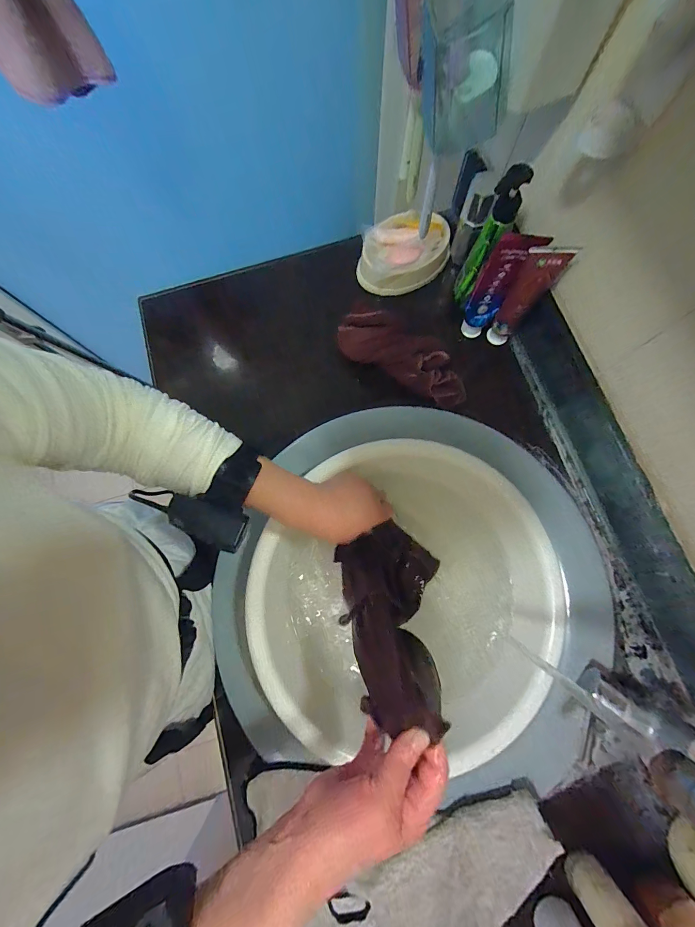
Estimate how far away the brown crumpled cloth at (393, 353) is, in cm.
46.3
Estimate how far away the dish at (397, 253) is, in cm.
52.0
